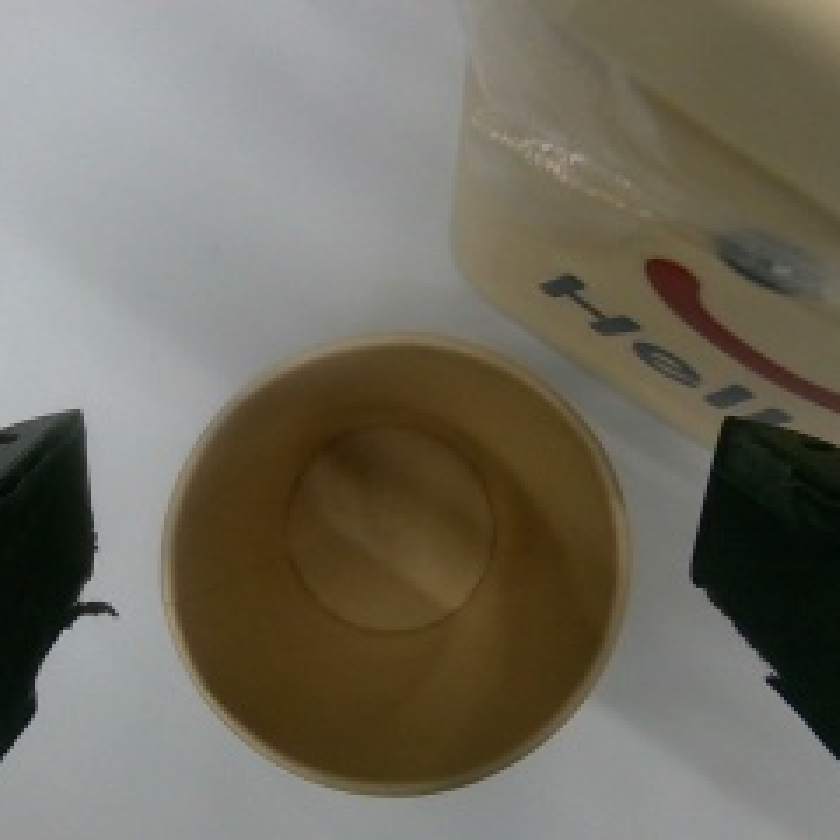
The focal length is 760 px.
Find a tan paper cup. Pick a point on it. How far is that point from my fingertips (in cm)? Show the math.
Where the fingertips would meet: at (377, 463), depth ≈ 11.2 cm
Tan paper cup: at (397, 530), depth ≈ 20.1 cm
Ahead = object depth - fingertip depth = 20.1 - 11.2 = 8.9 cm
Right of the fingertips ≈ 1.2 cm
Down from the fingertips ≈ 2.3 cm
Straight-line distance = √(ahead² + right² + down²) = √(8.9² + 1.2² + 2.3²) = 9.3 cm
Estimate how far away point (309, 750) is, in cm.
12.4
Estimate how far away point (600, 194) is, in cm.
10.4
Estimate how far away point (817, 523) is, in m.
0.075
